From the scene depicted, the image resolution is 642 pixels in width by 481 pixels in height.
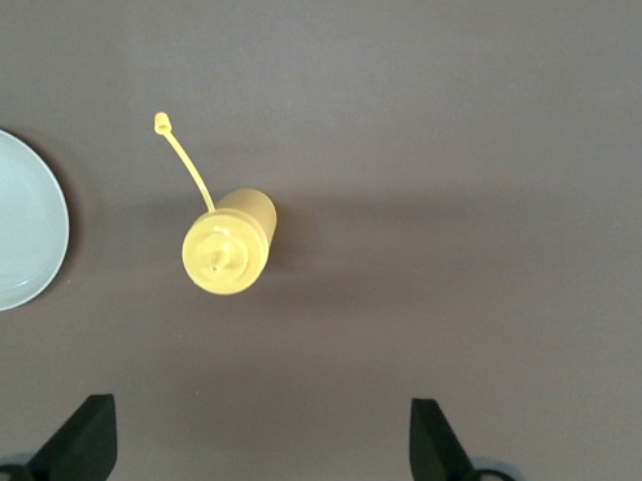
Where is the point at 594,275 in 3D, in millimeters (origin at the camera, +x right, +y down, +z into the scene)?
(296, 38, 554)

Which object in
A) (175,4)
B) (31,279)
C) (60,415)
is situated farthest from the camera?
(60,415)

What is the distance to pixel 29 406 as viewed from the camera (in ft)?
1.850

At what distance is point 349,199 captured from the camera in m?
0.527

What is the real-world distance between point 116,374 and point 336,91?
0.393 m

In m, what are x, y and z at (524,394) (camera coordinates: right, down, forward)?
(0.231, 0.175, 0.581)

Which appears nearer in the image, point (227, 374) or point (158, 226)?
point (158, 226)

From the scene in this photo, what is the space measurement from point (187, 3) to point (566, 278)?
0.488 m

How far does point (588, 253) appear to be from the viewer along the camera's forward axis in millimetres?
549

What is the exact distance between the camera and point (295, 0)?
48.4 cm

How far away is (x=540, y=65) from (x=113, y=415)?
20.01 inches

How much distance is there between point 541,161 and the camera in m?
0.526

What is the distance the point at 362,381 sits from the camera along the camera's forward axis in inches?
22.48

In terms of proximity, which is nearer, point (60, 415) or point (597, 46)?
point (597, 46)

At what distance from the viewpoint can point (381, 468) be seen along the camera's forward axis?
0.595 metres

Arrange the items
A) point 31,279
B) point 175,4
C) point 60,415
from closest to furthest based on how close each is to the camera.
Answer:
point 175,4, point 31,279, point 60,415

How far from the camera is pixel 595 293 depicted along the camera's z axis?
559 mm

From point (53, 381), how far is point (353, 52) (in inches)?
19.21

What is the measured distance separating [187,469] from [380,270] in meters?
0.327

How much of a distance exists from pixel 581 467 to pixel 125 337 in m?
0.549

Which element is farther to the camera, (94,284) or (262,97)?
(94,284)

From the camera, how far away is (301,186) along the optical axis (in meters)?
0.522

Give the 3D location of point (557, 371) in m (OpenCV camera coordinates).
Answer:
(0.265, 0.147, 0.577)
